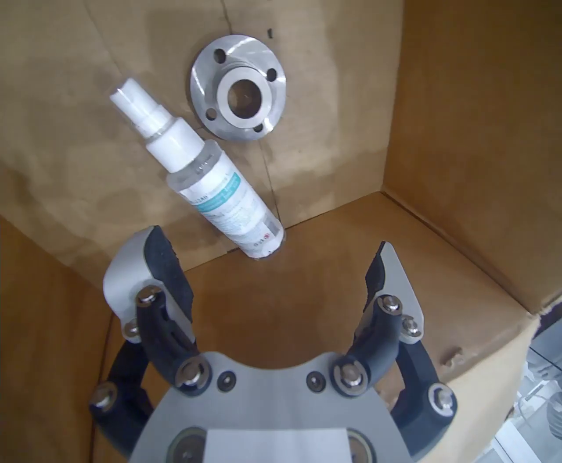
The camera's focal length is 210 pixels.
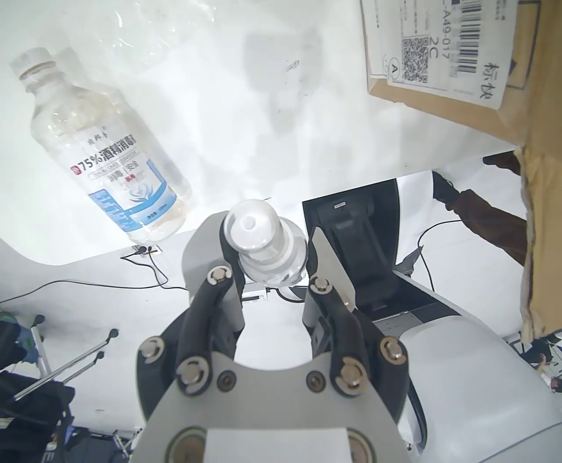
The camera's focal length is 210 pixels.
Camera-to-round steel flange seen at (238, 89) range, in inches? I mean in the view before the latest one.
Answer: 5.0 inches.
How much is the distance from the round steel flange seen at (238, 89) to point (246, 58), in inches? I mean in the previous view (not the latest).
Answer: 0.7 inches.
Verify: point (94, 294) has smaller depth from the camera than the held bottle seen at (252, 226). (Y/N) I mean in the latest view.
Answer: N.
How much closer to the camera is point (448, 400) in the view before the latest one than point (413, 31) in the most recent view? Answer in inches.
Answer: 2.6 inches.
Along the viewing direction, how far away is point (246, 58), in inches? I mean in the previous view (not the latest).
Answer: 4.5 inches.
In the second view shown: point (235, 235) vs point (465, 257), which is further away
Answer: Point (465, 257).
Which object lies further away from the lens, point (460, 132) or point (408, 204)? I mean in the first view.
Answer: Point (408, 204).
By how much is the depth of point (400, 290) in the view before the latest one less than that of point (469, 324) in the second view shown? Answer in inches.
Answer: 10.0 inches.
